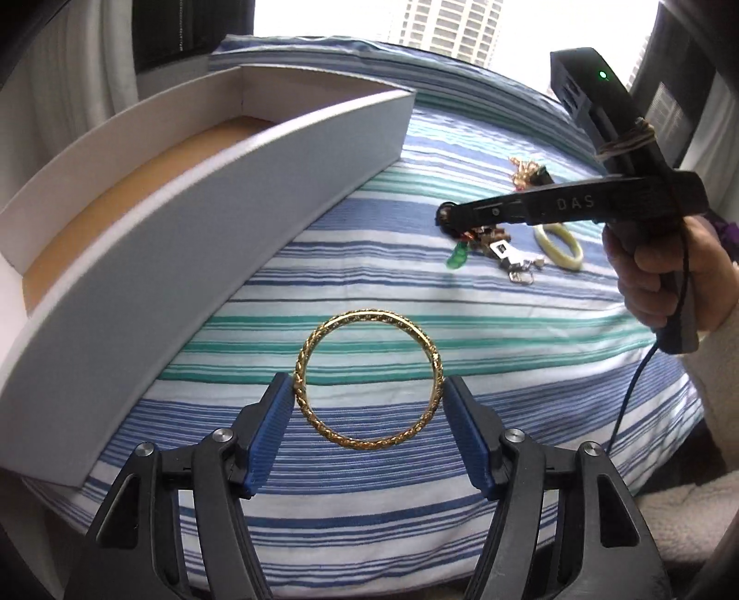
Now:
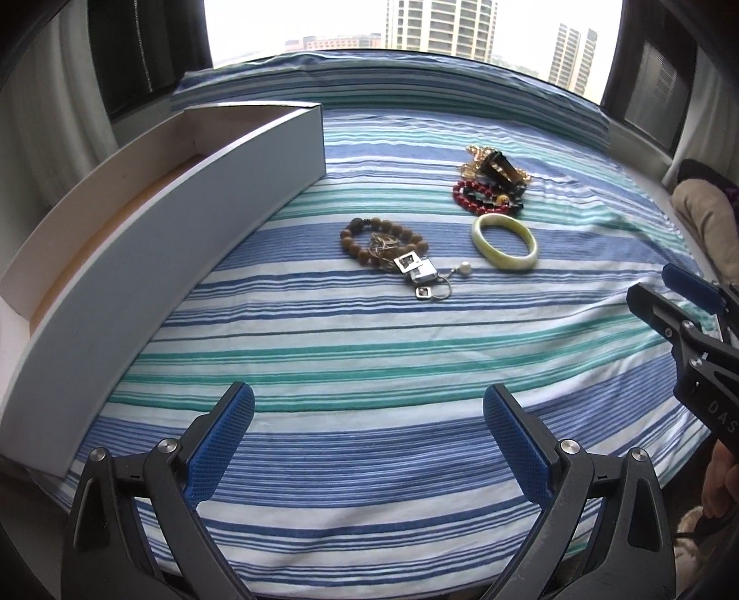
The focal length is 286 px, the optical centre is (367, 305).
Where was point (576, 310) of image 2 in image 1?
[611, 306]
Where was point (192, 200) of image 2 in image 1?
[318, 144]
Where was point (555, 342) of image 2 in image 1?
[604, 328]
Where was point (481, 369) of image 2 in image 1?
[563, 343]
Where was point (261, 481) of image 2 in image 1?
[412, 456]
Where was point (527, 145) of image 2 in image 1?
[553, 164]
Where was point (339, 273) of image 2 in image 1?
[445, 250]
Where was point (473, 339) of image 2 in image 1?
[554, 319]
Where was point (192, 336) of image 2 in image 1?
[295, 297]
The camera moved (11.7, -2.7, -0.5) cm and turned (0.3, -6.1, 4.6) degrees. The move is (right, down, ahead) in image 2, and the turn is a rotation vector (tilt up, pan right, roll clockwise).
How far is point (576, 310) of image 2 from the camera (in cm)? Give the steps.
In image 1: (611, 306)
Lens distortion: too large to triangulate
Estimated depth: about 22.6 cm
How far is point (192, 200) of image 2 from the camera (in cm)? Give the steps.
In image 1: (318, 144)
Lens distortion: too large to triangulate
Estimated depth: about 18.9 cm
